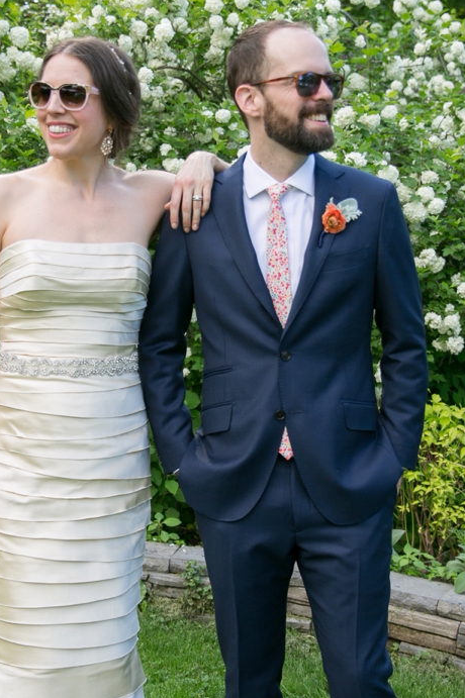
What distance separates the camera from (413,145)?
5.33 meters

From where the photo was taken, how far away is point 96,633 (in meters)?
2.66

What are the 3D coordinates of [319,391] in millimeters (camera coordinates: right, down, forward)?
(220, 107, 2543)

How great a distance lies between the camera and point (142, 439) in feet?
9.11

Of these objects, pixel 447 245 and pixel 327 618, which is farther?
pixel 447 245

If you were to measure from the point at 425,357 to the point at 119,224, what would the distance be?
2.98ft

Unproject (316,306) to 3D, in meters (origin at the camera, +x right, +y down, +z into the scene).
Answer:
(0.21, -0.11, 2.54)

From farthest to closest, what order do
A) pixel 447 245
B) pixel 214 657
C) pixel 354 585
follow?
pixel 447 245 → pixel 214 657 → pixel 354 585

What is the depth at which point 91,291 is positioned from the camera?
8.82 feet

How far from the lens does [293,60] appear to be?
257 centimetres

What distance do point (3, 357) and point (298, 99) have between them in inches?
41.4

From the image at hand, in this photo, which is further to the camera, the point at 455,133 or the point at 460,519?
the point at 455,133

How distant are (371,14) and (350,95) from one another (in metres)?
2.89

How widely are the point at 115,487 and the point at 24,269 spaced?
2.08 feet

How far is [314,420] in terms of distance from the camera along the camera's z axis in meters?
2.52

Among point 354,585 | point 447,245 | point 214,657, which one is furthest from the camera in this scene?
point 447,245

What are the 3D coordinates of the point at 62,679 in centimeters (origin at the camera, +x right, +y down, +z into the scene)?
(-45, 87, 262)

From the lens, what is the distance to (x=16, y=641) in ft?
8.64

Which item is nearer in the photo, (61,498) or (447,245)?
(61,498)

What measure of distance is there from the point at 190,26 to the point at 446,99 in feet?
5.23

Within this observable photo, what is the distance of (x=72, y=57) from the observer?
271 cm

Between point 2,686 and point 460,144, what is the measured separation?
4163 millimetres

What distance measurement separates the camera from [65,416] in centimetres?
265
